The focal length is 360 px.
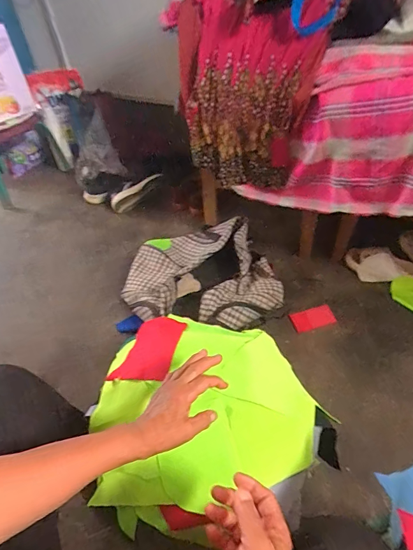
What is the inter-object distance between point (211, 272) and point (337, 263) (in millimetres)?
416

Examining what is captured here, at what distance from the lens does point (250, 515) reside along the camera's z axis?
13.78 inches

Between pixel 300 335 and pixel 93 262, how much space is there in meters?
0.73

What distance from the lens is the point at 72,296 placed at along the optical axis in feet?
3.84

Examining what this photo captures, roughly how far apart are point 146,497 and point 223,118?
83.2cm

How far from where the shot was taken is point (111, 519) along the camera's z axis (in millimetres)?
778

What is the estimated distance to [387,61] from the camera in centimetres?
74.6

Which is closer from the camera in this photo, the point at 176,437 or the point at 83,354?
the point at 176,437

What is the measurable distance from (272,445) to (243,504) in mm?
183

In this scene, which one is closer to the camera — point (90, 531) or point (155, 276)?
point (90, 531)

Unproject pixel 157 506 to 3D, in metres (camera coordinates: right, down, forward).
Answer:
(-0.068, 0.320, 0.499)

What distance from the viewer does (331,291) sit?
3.749ft

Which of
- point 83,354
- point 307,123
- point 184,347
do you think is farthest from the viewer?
point 83,354

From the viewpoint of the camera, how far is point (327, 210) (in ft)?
3.15

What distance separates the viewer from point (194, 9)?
84.8cm

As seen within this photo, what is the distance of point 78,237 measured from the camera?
1.33 meters

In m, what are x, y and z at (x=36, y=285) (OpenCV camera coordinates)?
(-0.573, 0.035, 1.218)

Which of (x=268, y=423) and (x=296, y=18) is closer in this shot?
(x=268, y=423)

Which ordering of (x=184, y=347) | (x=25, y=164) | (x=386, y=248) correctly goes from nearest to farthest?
1. (x=184, y=347)
2. (x=386, y=248)
3. (x=25, y=164)

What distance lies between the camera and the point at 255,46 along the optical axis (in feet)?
2.78

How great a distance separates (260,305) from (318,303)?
0.23m

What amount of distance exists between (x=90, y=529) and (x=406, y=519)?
0.66 m

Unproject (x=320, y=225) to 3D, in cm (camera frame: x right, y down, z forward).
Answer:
(36.3, -15.9, 115.0)
